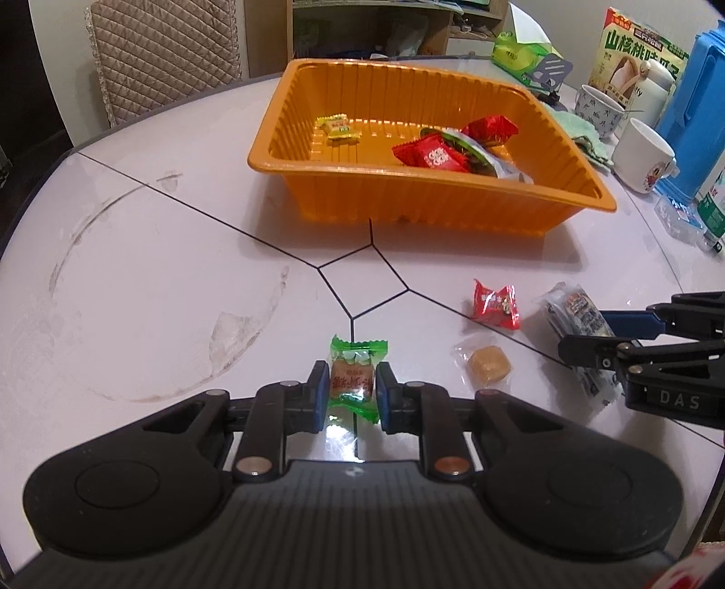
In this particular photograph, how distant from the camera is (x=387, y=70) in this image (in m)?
0.305

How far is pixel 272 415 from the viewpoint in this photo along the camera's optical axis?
0.268 feet

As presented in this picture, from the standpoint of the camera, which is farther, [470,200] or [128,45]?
[128,45]

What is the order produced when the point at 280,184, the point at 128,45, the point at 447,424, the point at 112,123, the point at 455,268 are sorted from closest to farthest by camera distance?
the point at 447,424, the point at 455,268, the point at 280,184, the point at 128,45, the point at 112,123

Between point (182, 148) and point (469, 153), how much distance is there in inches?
11.46

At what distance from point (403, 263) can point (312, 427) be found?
0.521ft

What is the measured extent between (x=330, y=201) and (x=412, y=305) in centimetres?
9.2

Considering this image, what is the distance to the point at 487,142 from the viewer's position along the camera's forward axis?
303 millimetres

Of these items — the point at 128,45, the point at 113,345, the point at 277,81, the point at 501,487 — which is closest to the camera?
the point at 501,487

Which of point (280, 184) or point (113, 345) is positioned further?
point (280, 184)

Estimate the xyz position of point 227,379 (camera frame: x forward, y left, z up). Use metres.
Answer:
(0.182, 0.074, -0.054)

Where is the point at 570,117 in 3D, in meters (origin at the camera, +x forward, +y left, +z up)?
(0.388, -0.328, 0.257)

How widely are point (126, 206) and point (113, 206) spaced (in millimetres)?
17

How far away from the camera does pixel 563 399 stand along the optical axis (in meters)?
0.186

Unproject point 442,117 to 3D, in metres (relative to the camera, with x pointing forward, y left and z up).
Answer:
(0.341, -0.101, 0.192)

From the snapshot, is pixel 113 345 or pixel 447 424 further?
pixel 113 345

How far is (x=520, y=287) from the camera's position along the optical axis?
23.5 centimetres

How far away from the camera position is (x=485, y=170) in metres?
0.277

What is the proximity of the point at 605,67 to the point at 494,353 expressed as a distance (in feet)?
2.153

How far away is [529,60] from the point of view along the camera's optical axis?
0.470m

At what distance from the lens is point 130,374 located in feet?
0.575

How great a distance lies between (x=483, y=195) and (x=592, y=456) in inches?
7.70

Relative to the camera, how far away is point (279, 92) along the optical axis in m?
0.245
